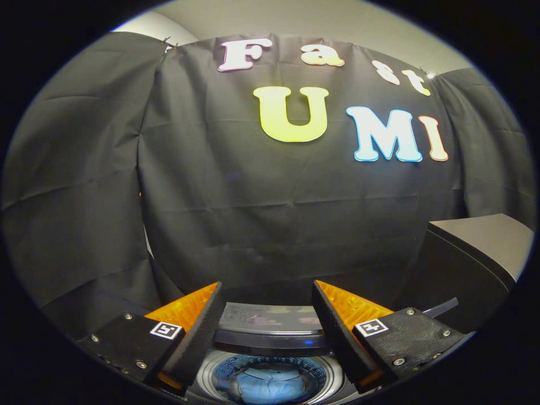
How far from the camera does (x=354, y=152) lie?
69.3cm

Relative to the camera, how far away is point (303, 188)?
0.715 m

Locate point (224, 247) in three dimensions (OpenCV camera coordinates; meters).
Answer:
(-0.185, 0.205, 0.706)

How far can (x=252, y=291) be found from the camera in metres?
0.758

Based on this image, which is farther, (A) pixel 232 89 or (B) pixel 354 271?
(B) pixel 354 271

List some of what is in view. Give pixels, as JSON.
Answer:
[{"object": "washing machine", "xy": [271, 326]}]

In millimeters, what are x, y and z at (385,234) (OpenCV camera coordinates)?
(536, 163, 723)

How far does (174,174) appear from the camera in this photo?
2.016 ft

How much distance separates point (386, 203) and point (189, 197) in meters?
0.820

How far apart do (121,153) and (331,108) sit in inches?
33.75

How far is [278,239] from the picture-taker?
29.06 inches

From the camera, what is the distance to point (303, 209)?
0.725m

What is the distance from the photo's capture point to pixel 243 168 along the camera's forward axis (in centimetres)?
68.3

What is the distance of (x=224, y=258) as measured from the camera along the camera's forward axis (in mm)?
710

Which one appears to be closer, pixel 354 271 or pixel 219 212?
pixel 219 212

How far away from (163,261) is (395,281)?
3.867 ft

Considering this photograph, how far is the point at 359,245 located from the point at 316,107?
71.9cm

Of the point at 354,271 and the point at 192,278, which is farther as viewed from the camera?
the point at 354,271
